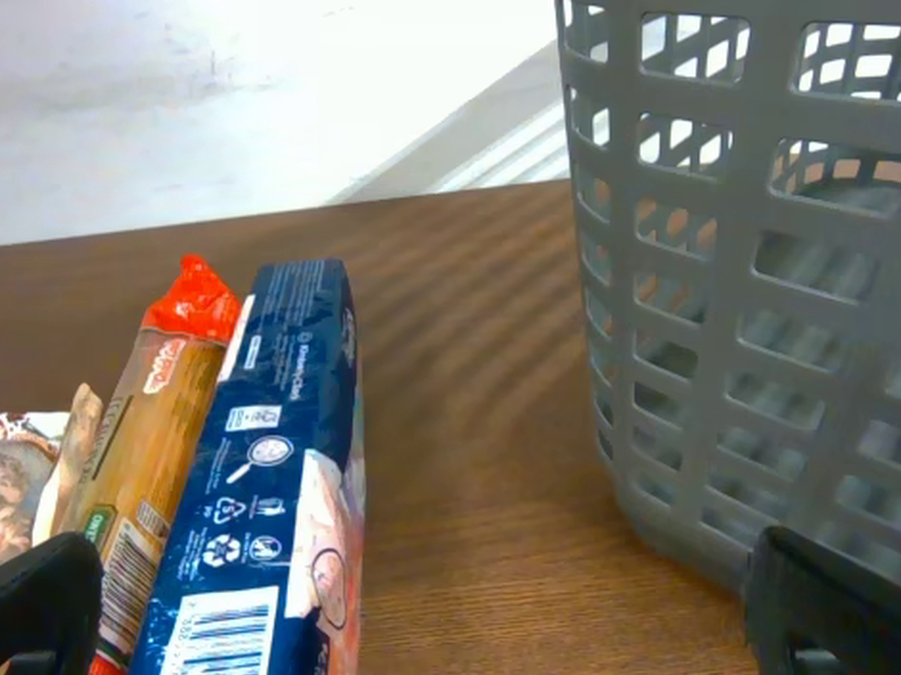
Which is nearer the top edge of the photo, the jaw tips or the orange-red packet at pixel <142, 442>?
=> The orange-red packet at pixel <142, 442>.
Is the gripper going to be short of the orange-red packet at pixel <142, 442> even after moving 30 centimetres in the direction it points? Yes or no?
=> no
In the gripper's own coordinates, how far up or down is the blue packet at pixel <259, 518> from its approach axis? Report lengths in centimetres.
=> Down by 7.8 centimetres.
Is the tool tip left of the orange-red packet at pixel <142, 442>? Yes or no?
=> no
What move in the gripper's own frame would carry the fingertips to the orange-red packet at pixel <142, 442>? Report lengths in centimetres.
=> Left by 13.2 centimetres, then down by 8.5 centimetres, then forward by 15.4 centimetres.
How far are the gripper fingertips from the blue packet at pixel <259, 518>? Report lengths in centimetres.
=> 14.2 centimetres.
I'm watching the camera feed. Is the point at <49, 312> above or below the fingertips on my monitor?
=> Above.
